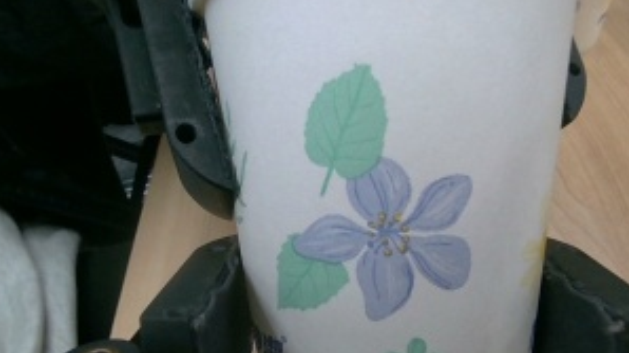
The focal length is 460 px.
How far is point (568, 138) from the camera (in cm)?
26.0
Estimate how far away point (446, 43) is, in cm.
5.7
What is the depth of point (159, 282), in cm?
26.0
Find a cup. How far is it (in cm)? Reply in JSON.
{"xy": [391, 87], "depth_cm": 5.8}
